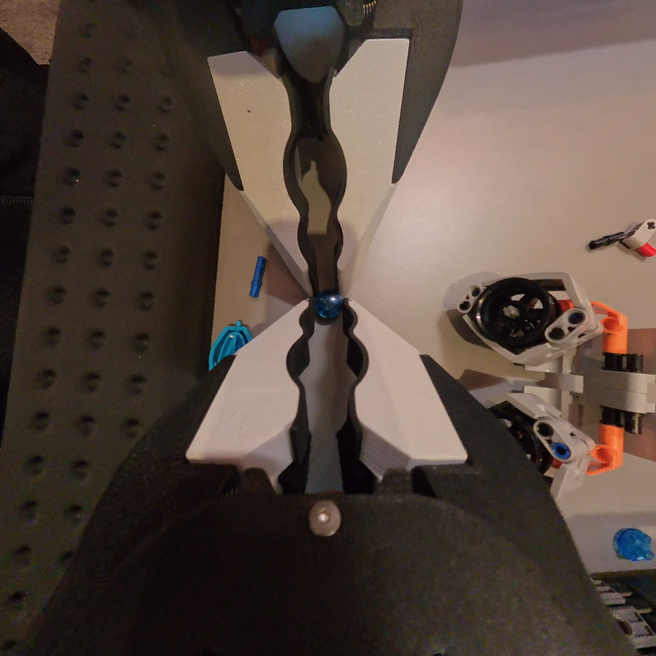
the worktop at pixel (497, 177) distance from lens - 164 millimeters
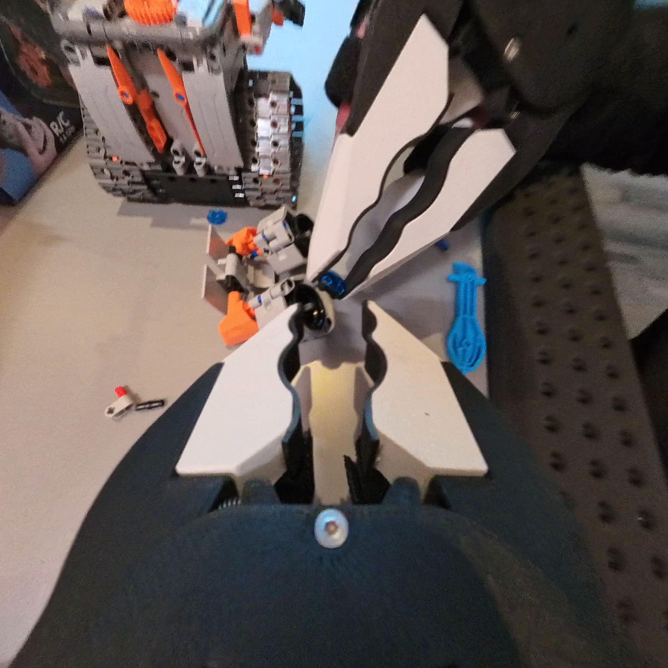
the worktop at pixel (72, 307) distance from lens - 209 millimeters
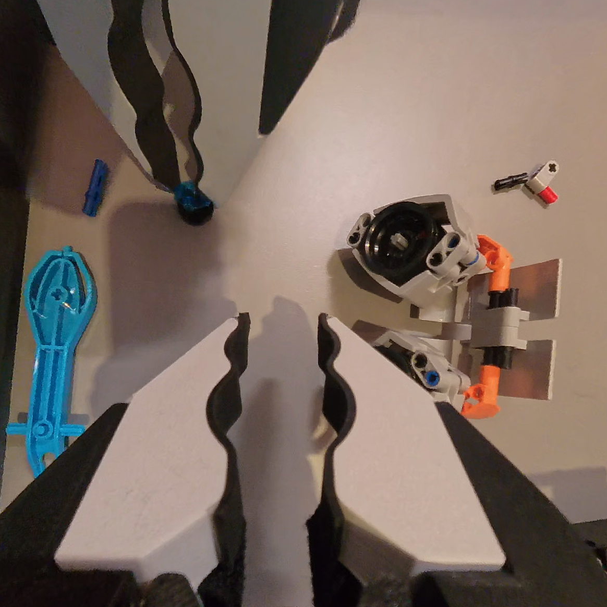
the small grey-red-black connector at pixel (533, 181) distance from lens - 228 millimeters
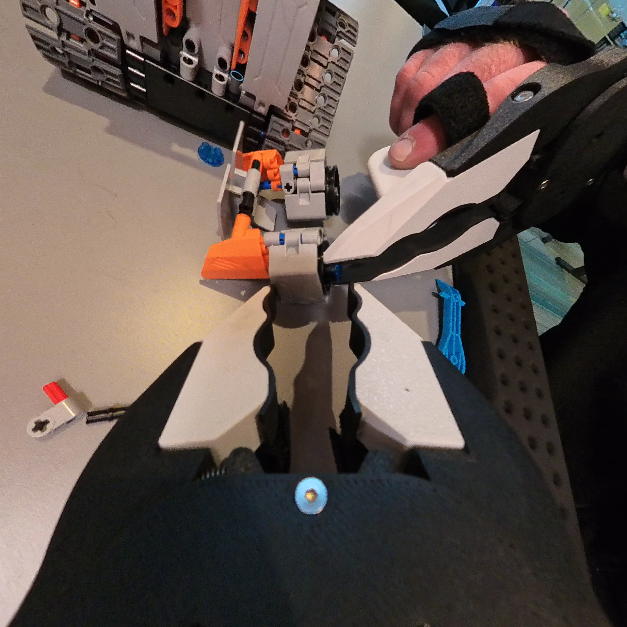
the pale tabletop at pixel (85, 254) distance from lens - 128 millimeters
